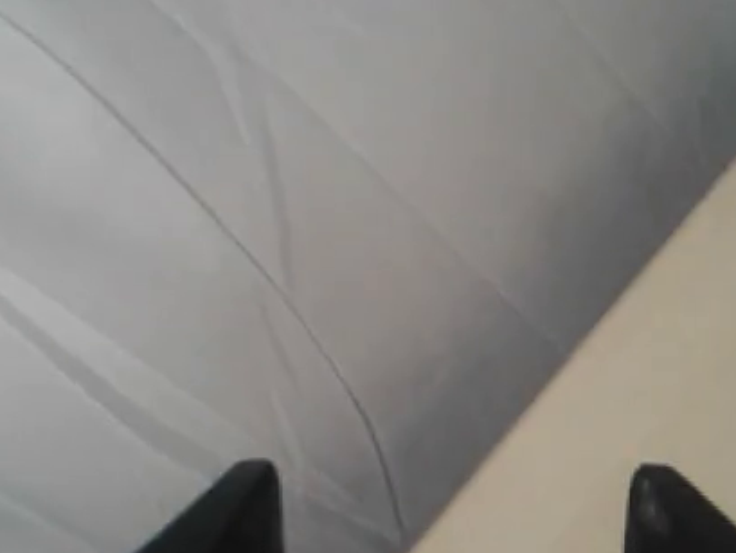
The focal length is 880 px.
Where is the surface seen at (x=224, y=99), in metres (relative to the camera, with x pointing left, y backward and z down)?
(0.118, -0.747, -0.145)

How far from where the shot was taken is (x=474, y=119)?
2.722 ft

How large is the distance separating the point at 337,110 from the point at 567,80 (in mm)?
237

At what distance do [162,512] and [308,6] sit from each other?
0.46 m

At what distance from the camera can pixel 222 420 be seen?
0.79 meters

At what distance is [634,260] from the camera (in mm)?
913

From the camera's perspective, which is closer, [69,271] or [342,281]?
[69,271]

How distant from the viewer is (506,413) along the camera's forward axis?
884 millimetres

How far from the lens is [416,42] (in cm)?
80.0

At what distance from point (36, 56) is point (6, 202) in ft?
0.37

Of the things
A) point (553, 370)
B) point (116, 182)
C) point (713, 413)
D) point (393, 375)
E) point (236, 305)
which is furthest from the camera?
point (553, 370)

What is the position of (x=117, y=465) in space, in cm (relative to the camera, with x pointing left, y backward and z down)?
(21.0, -77.5, 16.0)

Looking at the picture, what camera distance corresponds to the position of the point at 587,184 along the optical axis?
2.893 ft

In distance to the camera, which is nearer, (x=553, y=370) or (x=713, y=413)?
(x=713, y=413)

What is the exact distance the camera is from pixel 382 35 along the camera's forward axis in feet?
2.58

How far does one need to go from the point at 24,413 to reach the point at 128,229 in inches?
6.66

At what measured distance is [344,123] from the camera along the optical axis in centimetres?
78.7

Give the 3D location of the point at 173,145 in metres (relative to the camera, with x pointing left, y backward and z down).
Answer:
(0.156, -0.737, -0.106)

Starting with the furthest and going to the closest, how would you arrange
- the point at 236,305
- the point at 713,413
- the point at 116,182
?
the point at 236,305 > the point at 116,182 > the point at 713,413

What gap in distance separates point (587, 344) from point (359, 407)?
234 mm

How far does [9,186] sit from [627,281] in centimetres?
58.4

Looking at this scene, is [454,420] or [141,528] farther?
[454,420]

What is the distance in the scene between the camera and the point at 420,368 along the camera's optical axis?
0.85m
